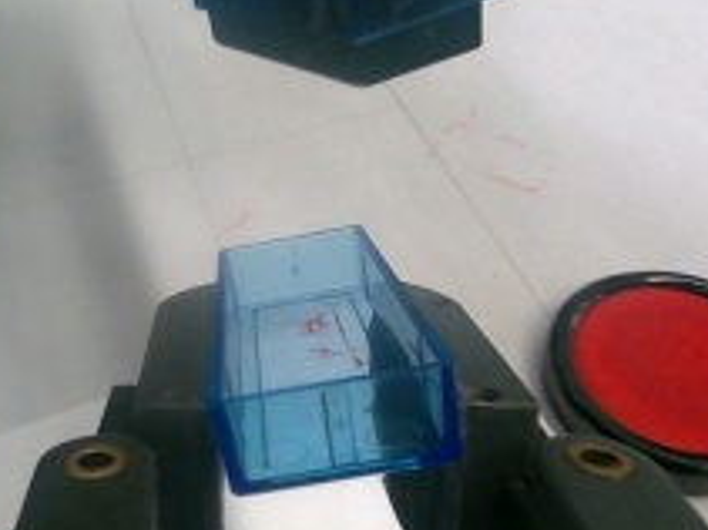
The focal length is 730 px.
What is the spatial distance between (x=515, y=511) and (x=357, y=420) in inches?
0.75

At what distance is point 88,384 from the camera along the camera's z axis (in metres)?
0.220

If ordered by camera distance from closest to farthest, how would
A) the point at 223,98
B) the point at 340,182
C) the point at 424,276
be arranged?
the point at 424,276 < the point at 340,182 < the point at 223,98

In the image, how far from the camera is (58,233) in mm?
260

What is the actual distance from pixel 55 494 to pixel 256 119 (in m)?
0.255

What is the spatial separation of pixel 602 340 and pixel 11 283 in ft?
0.637

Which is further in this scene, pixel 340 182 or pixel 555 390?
pixel 340 182

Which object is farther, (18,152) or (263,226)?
(18,152)

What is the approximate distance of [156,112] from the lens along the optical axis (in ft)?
1.003

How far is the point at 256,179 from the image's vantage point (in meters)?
0.281

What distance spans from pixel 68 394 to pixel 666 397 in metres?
0.174

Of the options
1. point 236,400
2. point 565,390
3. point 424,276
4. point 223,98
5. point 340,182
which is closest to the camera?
point 236,400

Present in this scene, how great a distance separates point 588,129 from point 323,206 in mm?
110

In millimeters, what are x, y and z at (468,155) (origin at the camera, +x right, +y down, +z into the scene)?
(42, -41, 293)

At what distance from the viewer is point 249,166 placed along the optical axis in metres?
0.285

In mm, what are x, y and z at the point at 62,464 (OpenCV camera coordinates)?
(-28, 19, 66)

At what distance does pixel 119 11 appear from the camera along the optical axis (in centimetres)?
35.2

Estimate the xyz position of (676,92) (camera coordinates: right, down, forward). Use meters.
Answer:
(0.126, -0.069, 0.319)

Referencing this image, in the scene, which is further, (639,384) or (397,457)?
(639,384)

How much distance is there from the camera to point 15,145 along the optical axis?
29.0cm

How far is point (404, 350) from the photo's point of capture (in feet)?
0.267

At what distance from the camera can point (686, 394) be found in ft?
0.702

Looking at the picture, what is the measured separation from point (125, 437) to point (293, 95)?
0.846 ft
